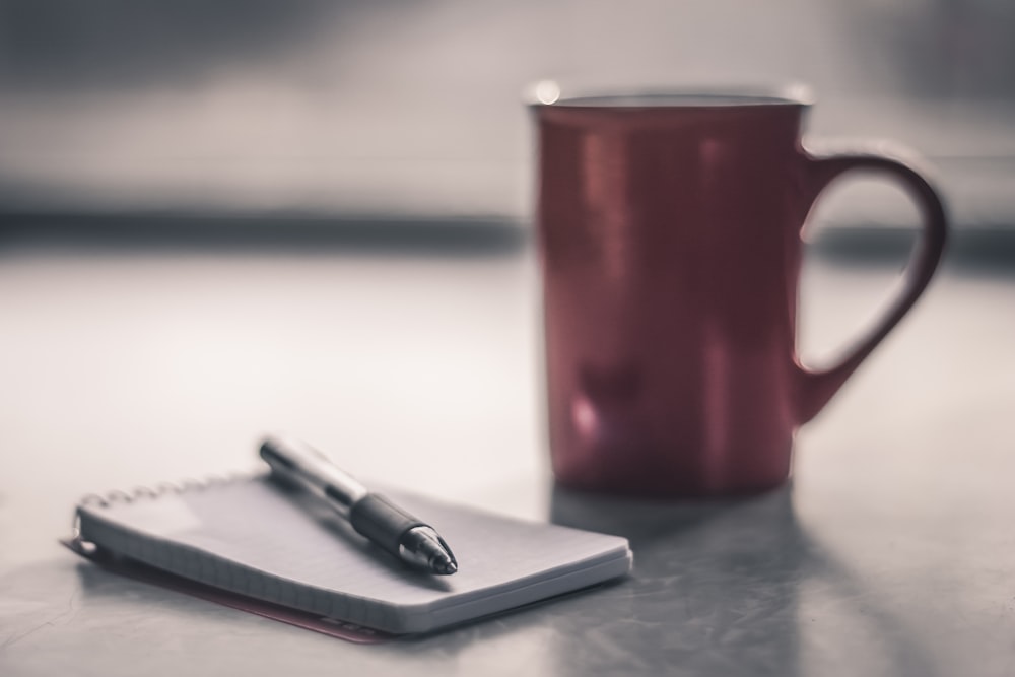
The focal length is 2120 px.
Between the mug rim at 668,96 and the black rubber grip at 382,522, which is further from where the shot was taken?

The mug rim.

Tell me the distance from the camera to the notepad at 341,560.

548 mm.

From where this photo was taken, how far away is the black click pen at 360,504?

565 mm.

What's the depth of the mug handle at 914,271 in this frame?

628 mm.

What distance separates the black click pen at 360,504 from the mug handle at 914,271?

183 mm.

